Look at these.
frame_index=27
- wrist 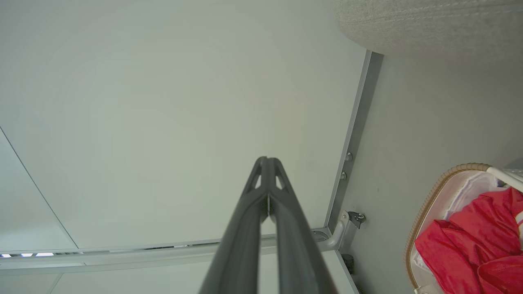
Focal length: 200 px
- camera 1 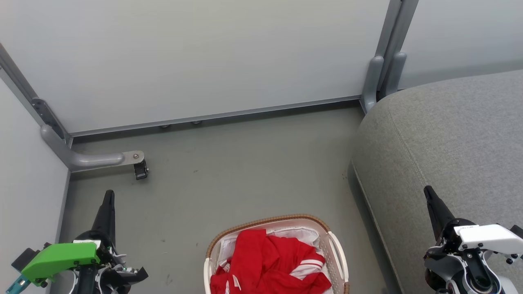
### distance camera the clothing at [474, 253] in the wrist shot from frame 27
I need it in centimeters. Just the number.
29.5

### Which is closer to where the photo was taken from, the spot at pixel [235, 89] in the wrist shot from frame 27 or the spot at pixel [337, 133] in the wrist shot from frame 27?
spot at pixel [235, 89] in the wrist shot from frame 27

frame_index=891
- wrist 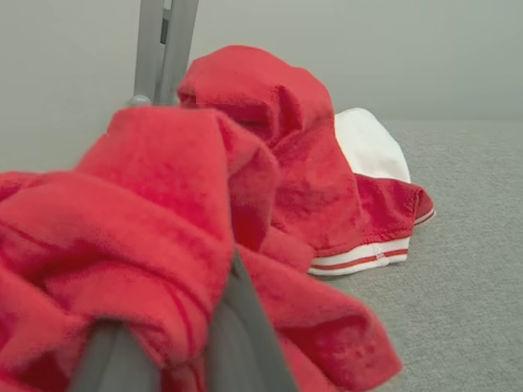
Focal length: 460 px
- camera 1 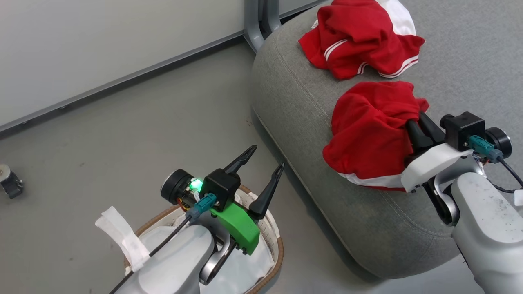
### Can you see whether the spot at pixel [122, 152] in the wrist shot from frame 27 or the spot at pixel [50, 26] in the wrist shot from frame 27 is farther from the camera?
spot at pixel [122, 152] in the wrist shot from frame 27

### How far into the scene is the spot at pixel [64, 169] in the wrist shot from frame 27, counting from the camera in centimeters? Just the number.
70.5

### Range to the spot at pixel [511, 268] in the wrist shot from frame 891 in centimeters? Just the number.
35.8

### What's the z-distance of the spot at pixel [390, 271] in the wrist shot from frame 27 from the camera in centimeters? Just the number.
69.5

